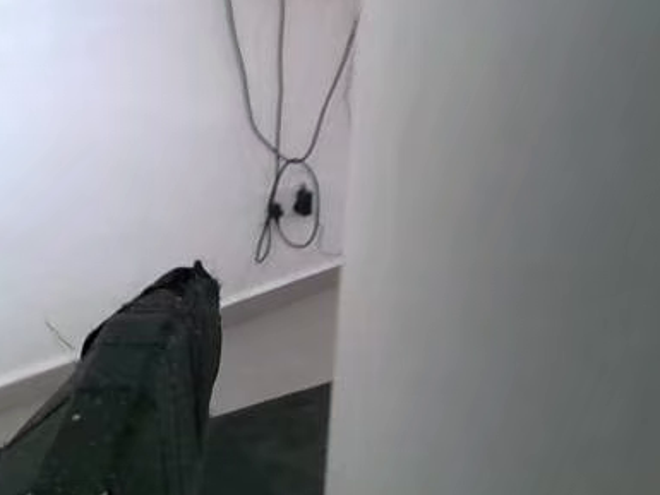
Question: Need depth of point (122, 333) from the camera.
Answer: about 8.3cm

Question: What is the depth value of point (480, 11)?
Answer: about 4.3cm

Question: Work out how far point (83, 427) is from the camera's viewpoint.
Answer: about 6.7cm

Question: How far is point (153, 432) to point (122, 333)?
Answer: about 1.6cm

Question: Which is nearer to us in this shot, point (657, 139) or point (153, 432)?
Answer: point (657, 139)

Question: How far does point (105, 372) sit from point (602, 127)?
Answer: about 5.7cm

